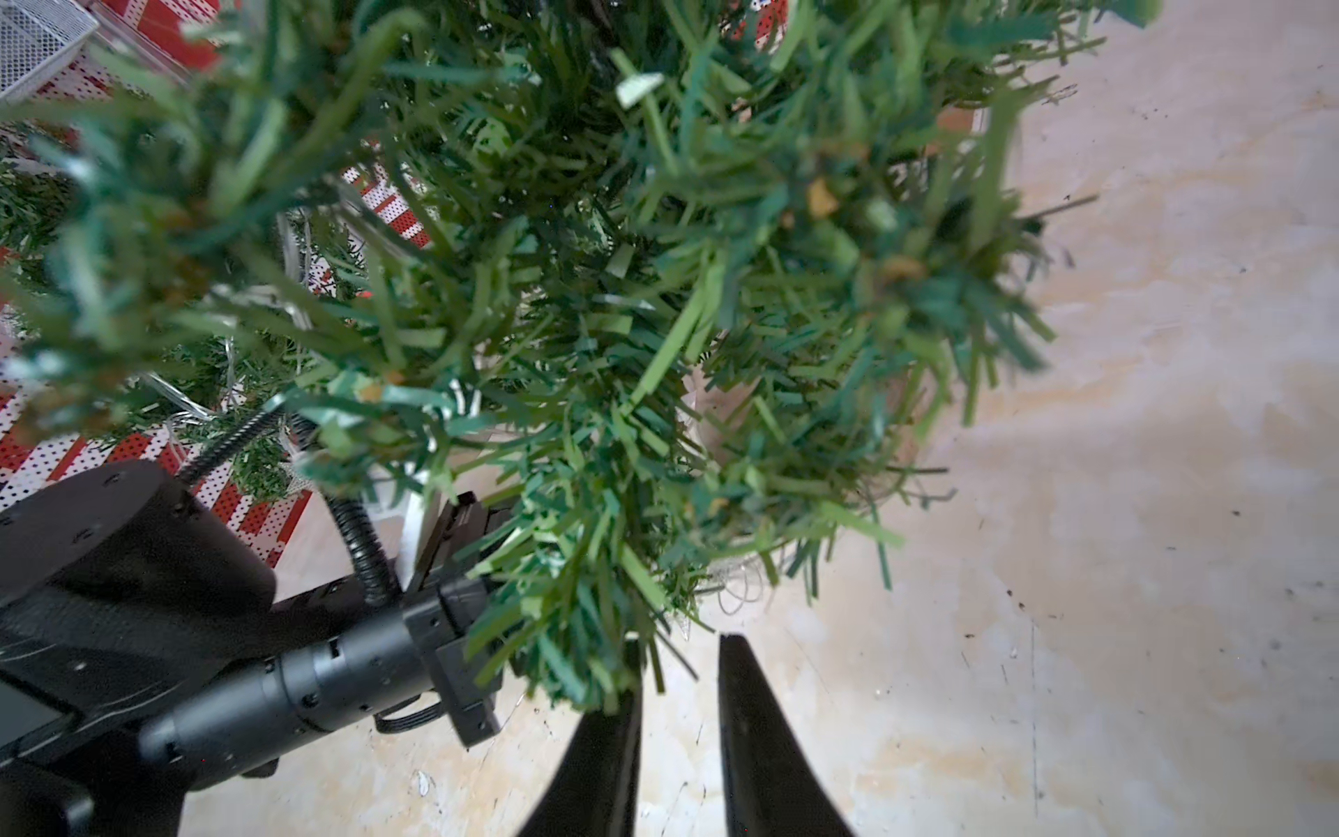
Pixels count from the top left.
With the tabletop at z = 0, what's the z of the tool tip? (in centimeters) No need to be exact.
Around 15 cm.
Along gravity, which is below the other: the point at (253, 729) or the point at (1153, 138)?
The point at (1153, 138).
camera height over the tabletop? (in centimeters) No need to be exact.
Around 24 cm.
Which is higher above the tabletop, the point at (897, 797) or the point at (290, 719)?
The point at (290, 719).
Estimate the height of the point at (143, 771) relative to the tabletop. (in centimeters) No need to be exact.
Around 16 cm.
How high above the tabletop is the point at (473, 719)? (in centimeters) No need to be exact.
Around 10 cm.
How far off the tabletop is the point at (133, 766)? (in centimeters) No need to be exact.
Around 17 cm.
